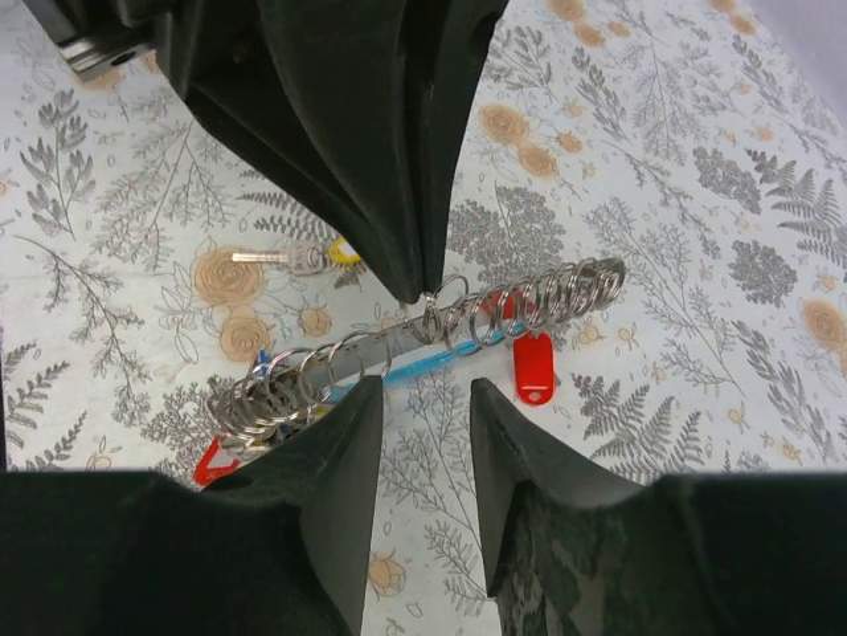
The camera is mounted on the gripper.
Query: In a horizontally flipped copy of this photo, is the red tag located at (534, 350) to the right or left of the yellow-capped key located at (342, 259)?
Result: left
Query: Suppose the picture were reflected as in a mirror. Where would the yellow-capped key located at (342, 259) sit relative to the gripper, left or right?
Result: right
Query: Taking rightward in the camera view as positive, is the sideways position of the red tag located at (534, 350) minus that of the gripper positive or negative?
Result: positive
